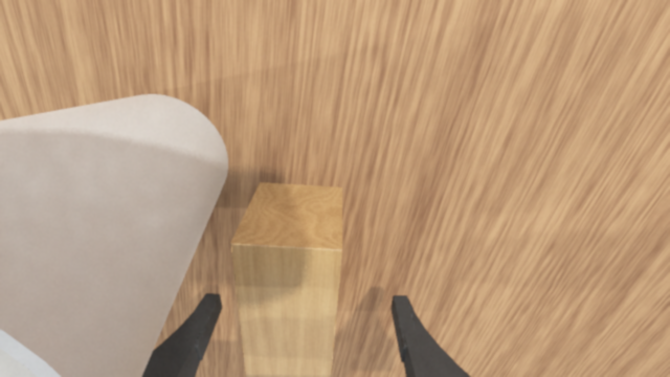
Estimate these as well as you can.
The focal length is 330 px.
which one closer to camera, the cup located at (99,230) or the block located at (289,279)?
Of the two, the cup located at (99,230) and the block located at (289,279), the one nearest the camera is the cup.

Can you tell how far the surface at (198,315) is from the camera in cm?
The surface at (198,315) lies at roughly 12.2 cm from the camera.

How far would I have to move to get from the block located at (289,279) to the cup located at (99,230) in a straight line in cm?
The Euclidean distance from the block located at (289,279) to the cup located at (99,230) measures 5.7 cm.

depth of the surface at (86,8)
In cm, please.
The distance between the lens and the surface at (86,8) is 10.3 cm.

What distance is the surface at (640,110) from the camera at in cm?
The camera sees the surface at (640,110) at a depth of 11.5 cm.

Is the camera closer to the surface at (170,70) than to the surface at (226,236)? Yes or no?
Yes

